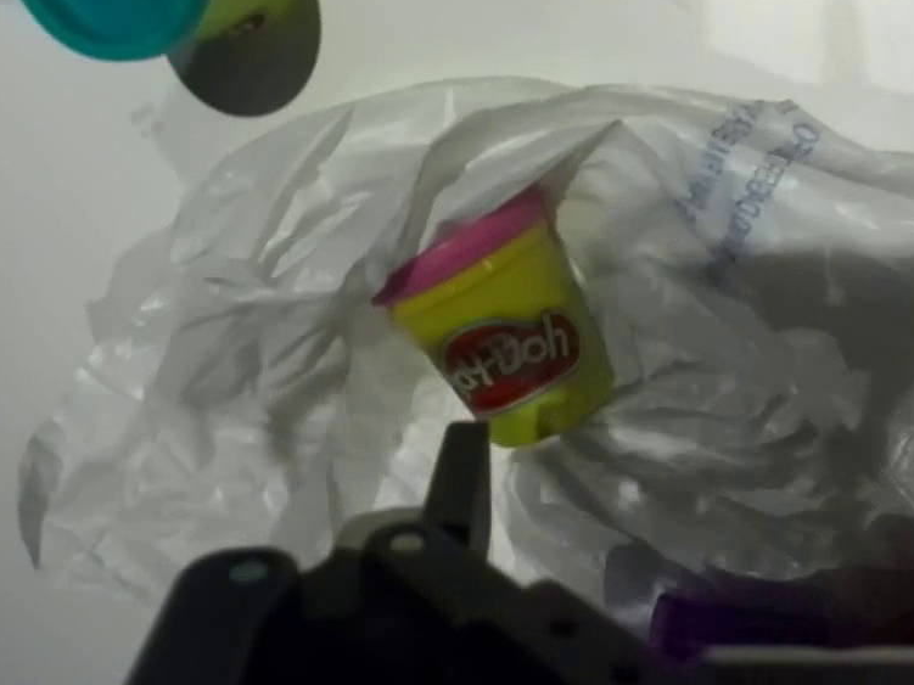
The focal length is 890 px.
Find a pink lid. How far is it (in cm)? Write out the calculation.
Location: (476, 247)
Edge pixels: (374, 298), (544, 201)
Span in the image = sqrt((544 - 374)^2 + (298 - 201)^2) = 196 px
True span: about 4.6 cm
Depth = focal length * true span / span in the image = 890 * 4.6 / 196 = 20.9 cm
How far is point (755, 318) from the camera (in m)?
0.21
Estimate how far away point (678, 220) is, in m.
0.20
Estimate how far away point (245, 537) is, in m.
0.23
